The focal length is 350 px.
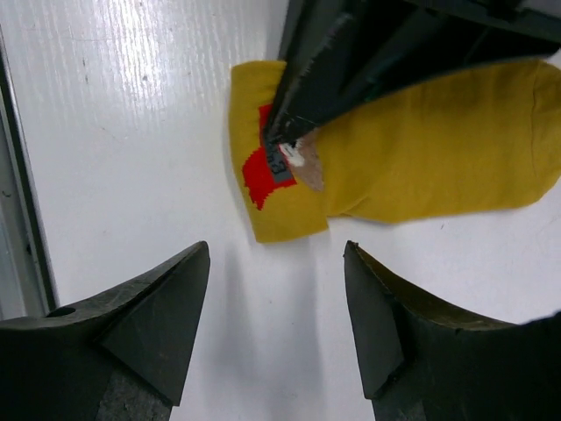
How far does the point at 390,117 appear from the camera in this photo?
182mm

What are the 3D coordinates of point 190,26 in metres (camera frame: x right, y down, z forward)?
(-0.048, -0.090, 0.169)

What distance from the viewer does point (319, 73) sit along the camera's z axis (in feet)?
0.415

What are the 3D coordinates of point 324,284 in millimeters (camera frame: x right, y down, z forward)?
(21, 43, 197)

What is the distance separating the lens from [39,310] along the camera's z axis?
0.178 meters

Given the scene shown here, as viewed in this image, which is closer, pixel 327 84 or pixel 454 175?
pixel 327 84

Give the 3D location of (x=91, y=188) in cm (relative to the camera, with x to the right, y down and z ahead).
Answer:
(-9.9, -1.0, 17.3)

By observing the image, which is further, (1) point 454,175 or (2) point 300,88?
(1) point 454,175

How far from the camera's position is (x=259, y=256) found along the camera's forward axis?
0.190 meters

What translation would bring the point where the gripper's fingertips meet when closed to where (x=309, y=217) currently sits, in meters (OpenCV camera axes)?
(0.016, -0.014, 0.013)

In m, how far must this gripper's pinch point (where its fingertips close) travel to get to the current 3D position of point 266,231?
0.017

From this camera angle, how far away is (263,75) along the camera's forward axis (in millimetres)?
145

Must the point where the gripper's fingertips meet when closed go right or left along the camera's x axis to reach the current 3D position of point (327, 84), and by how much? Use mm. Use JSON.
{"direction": "right", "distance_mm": 21}

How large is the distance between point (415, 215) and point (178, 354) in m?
0.143

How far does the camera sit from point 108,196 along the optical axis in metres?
0.175

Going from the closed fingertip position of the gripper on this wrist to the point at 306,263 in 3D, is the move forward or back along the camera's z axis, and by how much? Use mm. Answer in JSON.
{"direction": "forward", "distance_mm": 45}

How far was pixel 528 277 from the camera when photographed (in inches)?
8.49

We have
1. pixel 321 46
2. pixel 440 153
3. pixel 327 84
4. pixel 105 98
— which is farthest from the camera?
pixel 440 153

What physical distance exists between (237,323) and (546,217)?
198 mm

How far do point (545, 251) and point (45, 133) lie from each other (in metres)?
0.292

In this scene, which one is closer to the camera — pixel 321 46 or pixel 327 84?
pixel 321 46

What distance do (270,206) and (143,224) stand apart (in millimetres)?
71

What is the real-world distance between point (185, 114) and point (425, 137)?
12.8cm

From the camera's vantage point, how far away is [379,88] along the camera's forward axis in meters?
0.144

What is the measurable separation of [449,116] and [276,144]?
10.1 cm

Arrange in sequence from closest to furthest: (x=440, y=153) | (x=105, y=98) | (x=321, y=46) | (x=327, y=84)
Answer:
(x=321, y=46)
(x=327, y=84)
(x=105, y=98)
(x=440, y=153)

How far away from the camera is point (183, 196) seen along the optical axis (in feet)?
0.589
